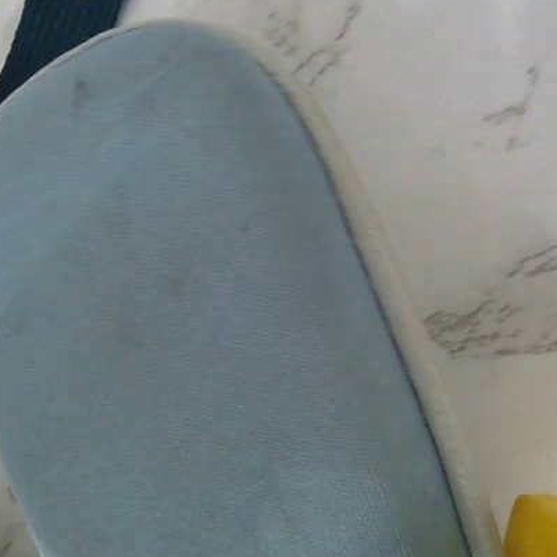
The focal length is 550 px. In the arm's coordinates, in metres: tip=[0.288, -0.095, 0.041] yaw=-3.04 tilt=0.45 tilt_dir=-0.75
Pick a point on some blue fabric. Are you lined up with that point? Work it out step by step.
Blue fabric: at (196, 399)
Spot straight below the gripper: (238, 521)
Offset right in the picture ≈ -0.006 m
Offset up in the picture ≈ 0.022 m
Picture right, in the arm's axes = (cos(yaw), sin(yaw)) = (cos(-3.04), sin(-3.04)) = (-0.995, -0.101)
Picture up, in the arm's axes = (-sin(yaw), cos(yaw)) = (0.101, -0.995)
Move = offset right × picture right + offset up × picture up = -0.006 × (-0.995, -0.101) + 0.022 × (0.101, -0.995) = (0.008, -0.021) m
New position = tip + move = (0.288, -0.095) + (0.008, -0.021) = (0.296, -0.116) m
Distance to move = √(0.008² + (-0.021)²) = 0.022 m
Lined up (within 0.02 m)? 0.022 ≥ 0.02, so no
